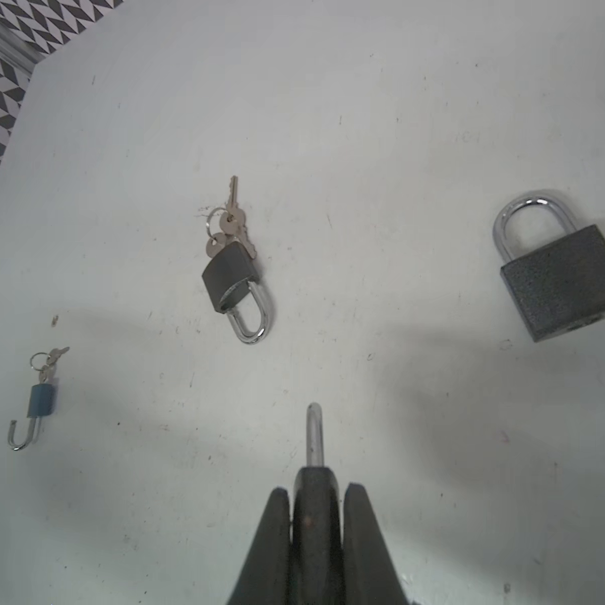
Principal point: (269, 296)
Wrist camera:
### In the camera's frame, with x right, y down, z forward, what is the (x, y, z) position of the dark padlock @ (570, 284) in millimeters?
(89, -12, 115)

